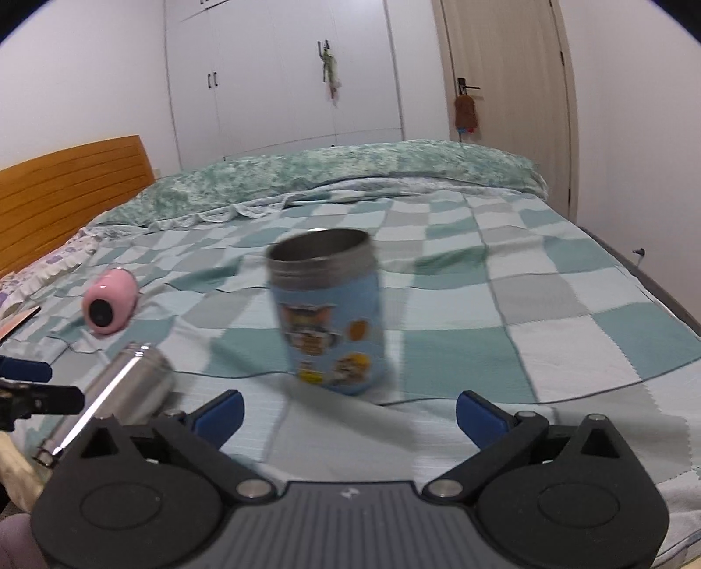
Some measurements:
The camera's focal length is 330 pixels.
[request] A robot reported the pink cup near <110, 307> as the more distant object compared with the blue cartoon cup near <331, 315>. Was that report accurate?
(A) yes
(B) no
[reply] (A)
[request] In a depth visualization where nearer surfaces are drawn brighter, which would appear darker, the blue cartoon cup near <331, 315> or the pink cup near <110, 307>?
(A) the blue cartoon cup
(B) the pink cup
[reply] (B)
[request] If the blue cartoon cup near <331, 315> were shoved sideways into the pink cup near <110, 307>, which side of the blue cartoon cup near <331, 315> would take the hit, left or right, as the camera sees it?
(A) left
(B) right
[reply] (A)
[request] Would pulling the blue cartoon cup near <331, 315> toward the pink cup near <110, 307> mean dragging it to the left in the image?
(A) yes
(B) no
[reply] (A)
